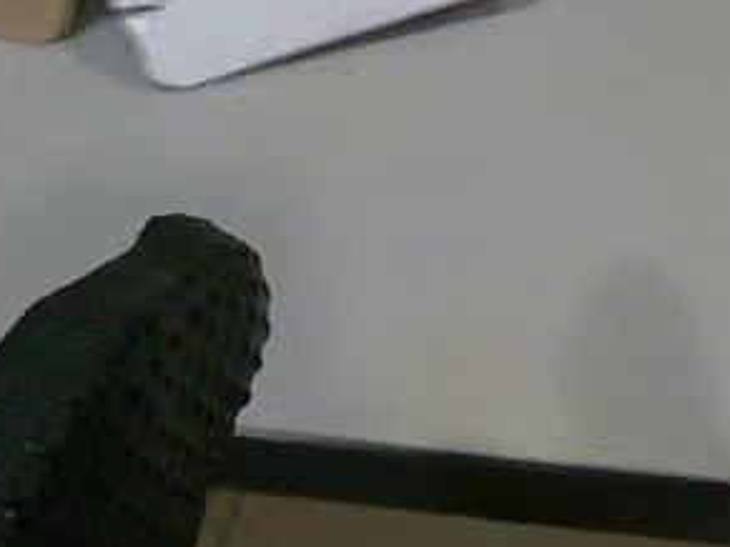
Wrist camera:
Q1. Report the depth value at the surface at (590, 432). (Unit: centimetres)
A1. Its depth is about 15.0 cm.

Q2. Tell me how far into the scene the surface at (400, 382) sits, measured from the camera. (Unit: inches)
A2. About 6.3 in.

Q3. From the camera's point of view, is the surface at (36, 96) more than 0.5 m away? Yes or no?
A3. no

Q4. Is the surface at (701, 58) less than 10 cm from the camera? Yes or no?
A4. no

